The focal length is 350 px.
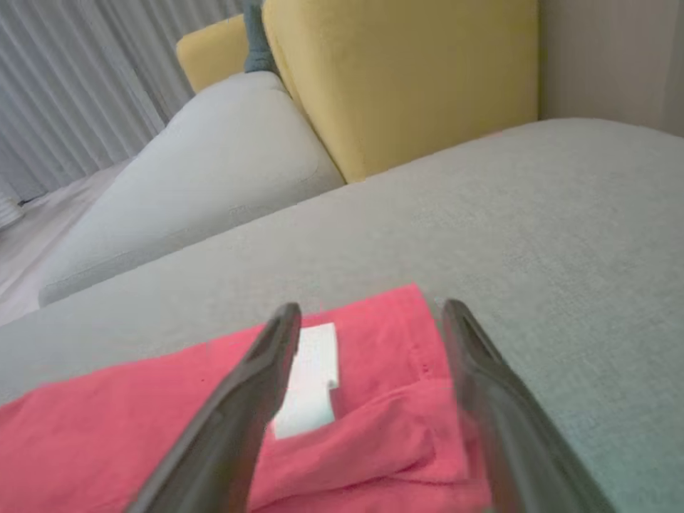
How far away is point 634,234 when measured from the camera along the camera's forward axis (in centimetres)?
20.5

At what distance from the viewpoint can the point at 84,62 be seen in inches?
121.57

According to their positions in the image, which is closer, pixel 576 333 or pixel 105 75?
pixel 576 333

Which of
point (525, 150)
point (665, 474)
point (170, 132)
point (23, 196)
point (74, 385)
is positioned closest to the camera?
point (665, 474)

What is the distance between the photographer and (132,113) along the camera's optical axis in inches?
131.11

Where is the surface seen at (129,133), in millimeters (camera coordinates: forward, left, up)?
(3401, 1942, 1120)

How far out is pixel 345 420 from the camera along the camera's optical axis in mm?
142

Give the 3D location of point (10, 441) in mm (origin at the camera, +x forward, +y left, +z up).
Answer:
(187, 181, -100)

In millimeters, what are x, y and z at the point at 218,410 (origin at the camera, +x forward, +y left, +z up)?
(71, 25, -31)

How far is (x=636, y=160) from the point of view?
10.80 inches

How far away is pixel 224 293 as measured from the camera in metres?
0.283

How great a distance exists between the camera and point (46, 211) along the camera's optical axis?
2765mm

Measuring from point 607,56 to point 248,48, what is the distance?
2.449m

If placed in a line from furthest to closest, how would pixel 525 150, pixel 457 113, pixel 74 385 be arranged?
pixel 457 113 > pixel 525 150 > pixel 74 385

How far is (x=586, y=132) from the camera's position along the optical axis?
0.355 m

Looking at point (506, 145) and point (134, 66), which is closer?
point (506, 145)

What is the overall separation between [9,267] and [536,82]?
2539 mm

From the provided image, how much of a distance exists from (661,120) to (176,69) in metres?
3.695

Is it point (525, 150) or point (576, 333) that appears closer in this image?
point (576, 333)

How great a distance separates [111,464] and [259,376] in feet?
0.449

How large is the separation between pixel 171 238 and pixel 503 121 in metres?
0.544

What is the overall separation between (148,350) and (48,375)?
0.096 meters

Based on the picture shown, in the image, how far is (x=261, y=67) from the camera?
2153 mm
